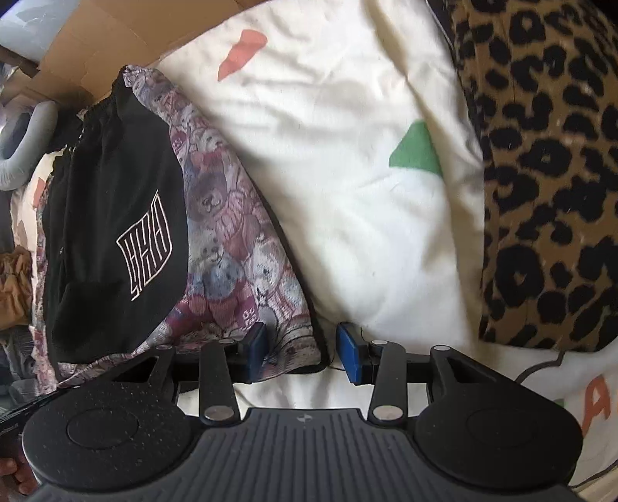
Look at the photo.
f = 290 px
Input: Is point x=418, y=212 in front of point x=89, y=358, as seen from the camera? (yes/no)
Output: Yes
Input: Need depth of point x=197, y=41 from the camera. A rough figure will do.
Output: The depth is 29 centimetres.
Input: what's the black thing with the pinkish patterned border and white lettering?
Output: it looks like a piece of clothing or fabric laid out on the bed.
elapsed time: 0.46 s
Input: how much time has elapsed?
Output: 0.46 s
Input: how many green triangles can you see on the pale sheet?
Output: there's one green triangle.
Input: how far away is point x=429, y=31 from the camera in this shot
A rough figure will do.
Output: The camera is 15 centimetres from point x=429, y=31.
Input: From the viewpoint of this shot, is the cream cartoon-print bed sheet seen at x=340, y=162 under 38 centimetres away? (yes/no)
Output: Yes
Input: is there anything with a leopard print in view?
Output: yes, there is
